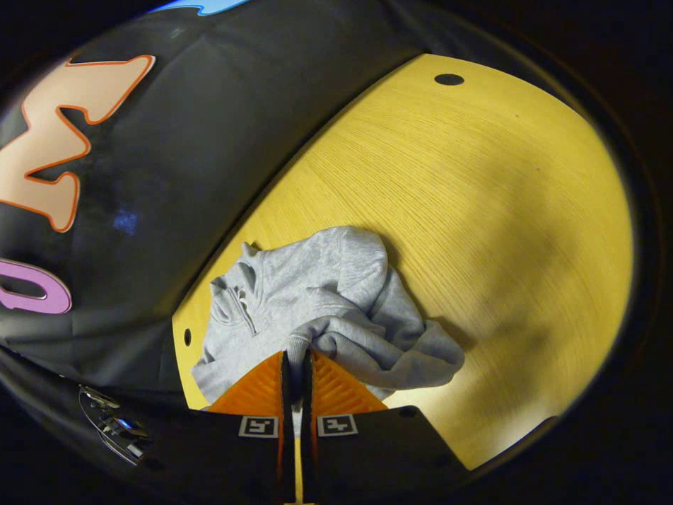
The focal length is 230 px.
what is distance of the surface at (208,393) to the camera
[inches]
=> 11.3
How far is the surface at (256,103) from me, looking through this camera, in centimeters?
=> 25.3
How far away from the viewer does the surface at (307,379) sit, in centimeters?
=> 10.0
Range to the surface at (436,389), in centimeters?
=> 16.3
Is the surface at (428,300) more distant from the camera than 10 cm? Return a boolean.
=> true
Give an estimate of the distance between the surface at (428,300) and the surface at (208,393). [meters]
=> 0.403
